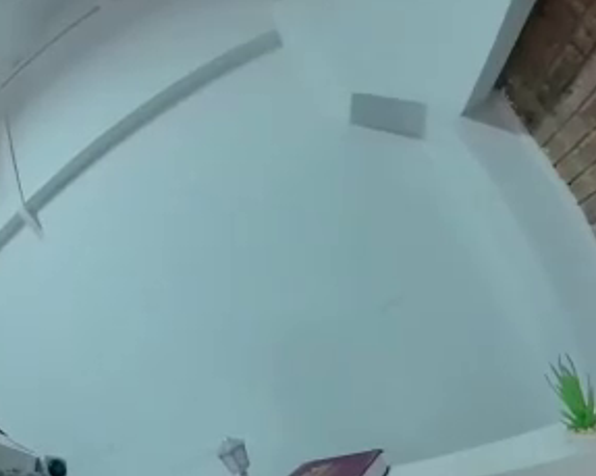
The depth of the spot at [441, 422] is 73.1 centimeters.
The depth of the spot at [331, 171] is 101.0 centimeters.
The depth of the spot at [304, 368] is 81.1 centimeters.
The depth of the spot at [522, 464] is 32.2 centimeters.
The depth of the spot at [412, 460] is 69.9 centimeters.
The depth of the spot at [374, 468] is 46.7 centimeters.
